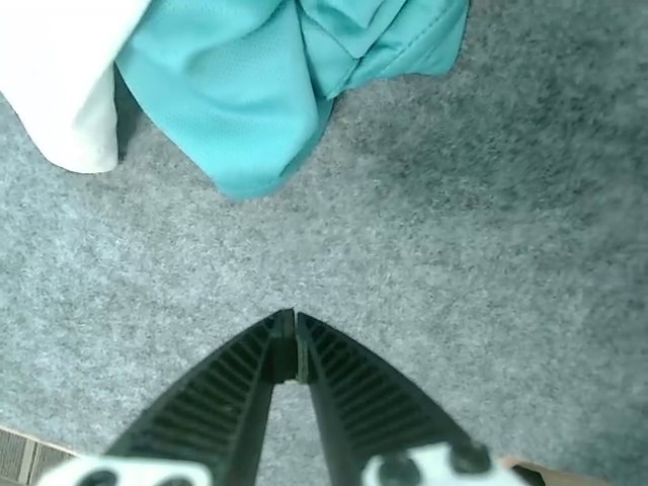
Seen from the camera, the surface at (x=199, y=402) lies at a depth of 9.4 centimeters.
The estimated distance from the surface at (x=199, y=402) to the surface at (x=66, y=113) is 11.3 centimeters.
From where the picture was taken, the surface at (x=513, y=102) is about 17.7 centimeters away.
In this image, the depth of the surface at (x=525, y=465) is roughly 22.4 centimeters.
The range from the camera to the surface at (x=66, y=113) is 15.2 centimeters.
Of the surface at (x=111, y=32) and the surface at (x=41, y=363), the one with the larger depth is the surface at (x=41, y=363).
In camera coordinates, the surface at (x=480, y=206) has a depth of 18.9 centimeters.
